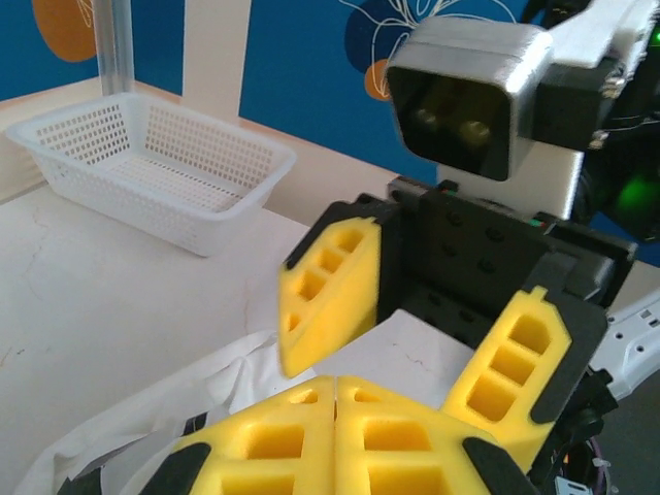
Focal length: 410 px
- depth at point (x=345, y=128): 0.662 m
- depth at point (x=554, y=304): 0.120 m
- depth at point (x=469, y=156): 0.126 m
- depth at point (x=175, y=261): 0.569 m
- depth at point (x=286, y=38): 0.618 m
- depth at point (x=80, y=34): 0.636 m
